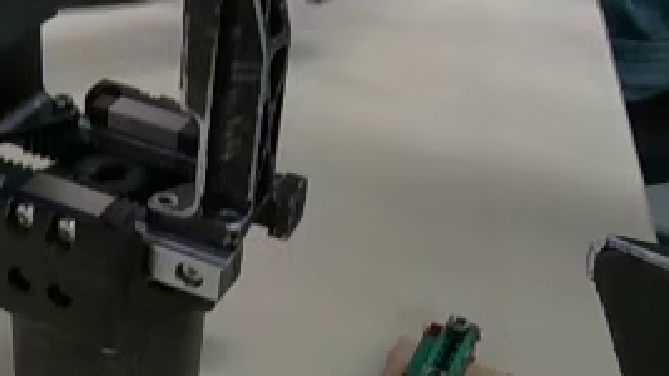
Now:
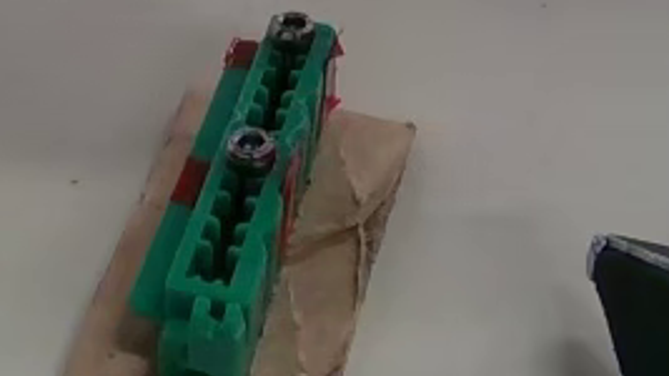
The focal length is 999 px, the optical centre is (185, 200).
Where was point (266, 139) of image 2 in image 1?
[442, 374]
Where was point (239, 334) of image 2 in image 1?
out of view
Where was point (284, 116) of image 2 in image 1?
[450, 364]
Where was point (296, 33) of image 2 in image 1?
[460, 327]
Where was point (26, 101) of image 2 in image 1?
[321, 330]
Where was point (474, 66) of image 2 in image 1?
[548, 354]
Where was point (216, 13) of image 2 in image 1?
[418, 301]
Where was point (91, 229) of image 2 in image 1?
out of view
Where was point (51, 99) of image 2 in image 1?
[333, 331]
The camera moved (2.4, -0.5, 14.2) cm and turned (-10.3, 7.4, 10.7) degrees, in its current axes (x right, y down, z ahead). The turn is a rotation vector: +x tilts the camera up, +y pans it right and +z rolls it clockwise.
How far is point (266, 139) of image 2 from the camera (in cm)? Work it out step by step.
Match in image 1: (442, 374)
Lens distortion: small
With the camera's turn undone = (442, 374) rotated by (10.3, -7.4, -10.7) degrees = (317, 154)
Disparity in x = 317 - 266 = 51 px
Pixels from centre = 317 - 185 = 132 px
Depth = (focal length · move right - pixels from centre · move ahead) / disparity = (999 · 2.4 - 132 · 14.2) / 51 = (2397.6 - 1874.4) / 51 = 523.2 / 51 = 10.3 cm
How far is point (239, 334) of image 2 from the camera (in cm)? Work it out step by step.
Match in image 1: out of view, so can't triangulate
Depth ≈ 8.9 cm
